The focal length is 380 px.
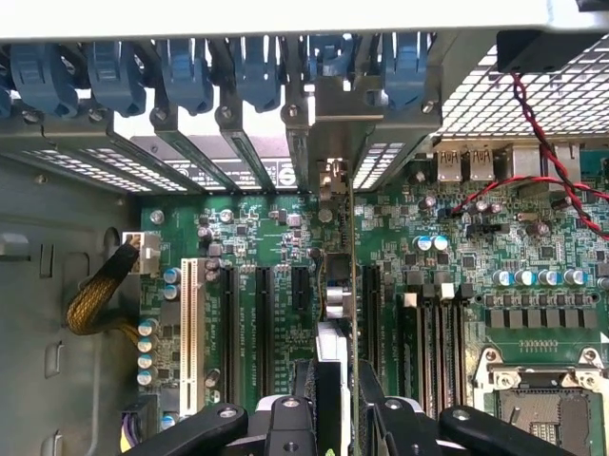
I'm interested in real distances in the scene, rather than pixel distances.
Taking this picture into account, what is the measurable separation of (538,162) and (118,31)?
0.198 meters

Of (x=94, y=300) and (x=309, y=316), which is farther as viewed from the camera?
(x=309, y=316)

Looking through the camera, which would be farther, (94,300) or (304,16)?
(94,300)

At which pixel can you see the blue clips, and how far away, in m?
(180,72), 0.101 m

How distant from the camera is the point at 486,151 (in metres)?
0.204

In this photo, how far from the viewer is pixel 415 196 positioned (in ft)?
0.729

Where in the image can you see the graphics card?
(334, 299)

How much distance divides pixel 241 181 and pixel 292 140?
7.9 cm

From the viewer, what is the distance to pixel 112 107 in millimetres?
107

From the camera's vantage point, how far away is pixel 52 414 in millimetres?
158

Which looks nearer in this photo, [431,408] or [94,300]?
[94,300]

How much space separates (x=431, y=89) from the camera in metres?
0.112

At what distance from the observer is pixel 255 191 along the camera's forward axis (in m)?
0.221

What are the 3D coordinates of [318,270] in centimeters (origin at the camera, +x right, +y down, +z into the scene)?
(0.9, 2.2, 21.9)

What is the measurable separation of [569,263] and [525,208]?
4.0cm

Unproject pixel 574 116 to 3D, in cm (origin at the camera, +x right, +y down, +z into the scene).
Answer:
(11.7, -5.0, 16.0)

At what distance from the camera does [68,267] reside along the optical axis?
0.171 m

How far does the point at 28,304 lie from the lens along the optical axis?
0.146 meters

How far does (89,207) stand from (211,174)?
6.6 centimetres
